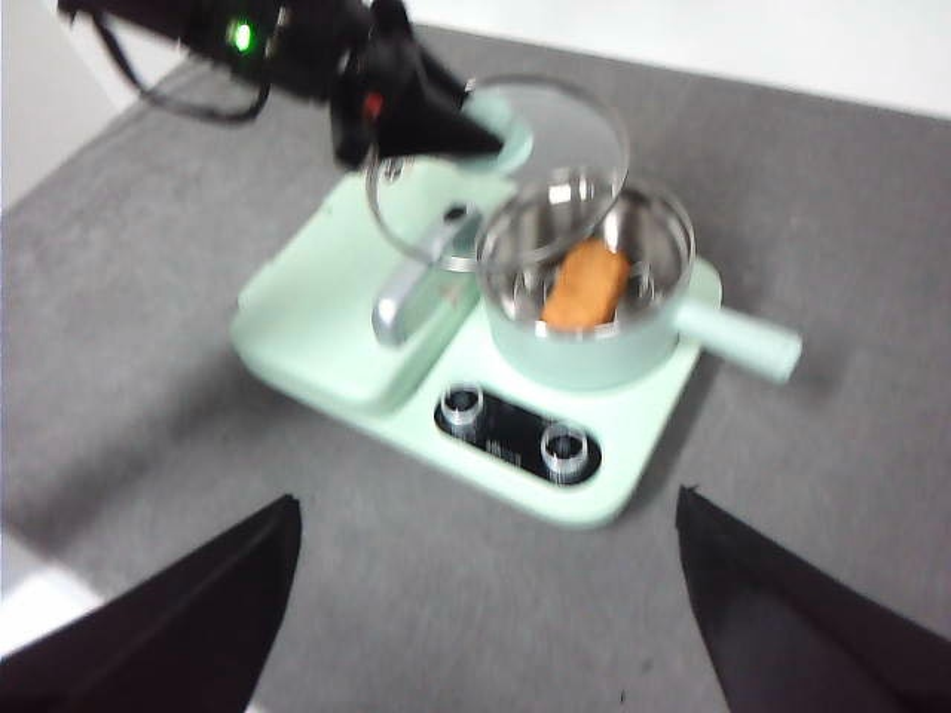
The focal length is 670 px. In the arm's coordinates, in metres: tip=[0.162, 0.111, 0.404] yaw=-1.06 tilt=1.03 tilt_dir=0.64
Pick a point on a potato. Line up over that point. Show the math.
Potato: pixel (584, 284)
Spot straight below the gripper: below the picture
Error right in the picture ≈ 0.022 m
Error up in the picture ≈ 0.270 m
Picture right, in the arm's axes = (cos(yaw), sin(yaw)) = (cos(-1.06), sin(-1.06)) = (0.489, -0.872)
Picture up, in the arm's axes = (-sin(yaw), cos(yaw)) = (0.872, 0.489)
Move = error right × picture right + error up × picture up = 0.022 × (0.489, -0.872) + 0.270 × (0.872, 0.489) = (0.246, 0.113) m
New position = tip + move = (0.162, 0.111) + (0.246, 0.113) = (0.408, 0.224) m
Length of the move = √(0.246² + 0.113²) = 0.271 m
Lined up before moving (within 0.02 m)? 0.271 ≥ 0.02, so no
